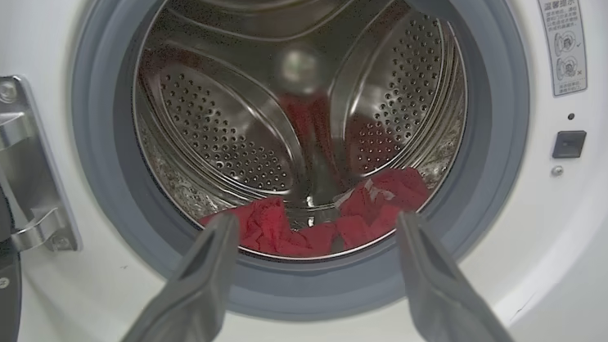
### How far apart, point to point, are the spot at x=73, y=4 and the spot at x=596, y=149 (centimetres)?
39.2

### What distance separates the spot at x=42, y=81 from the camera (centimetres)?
28.9

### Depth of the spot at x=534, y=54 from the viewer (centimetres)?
28.2

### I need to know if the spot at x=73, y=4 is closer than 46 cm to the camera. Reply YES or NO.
YES

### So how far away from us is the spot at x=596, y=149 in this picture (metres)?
0.306

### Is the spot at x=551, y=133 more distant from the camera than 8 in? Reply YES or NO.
YES

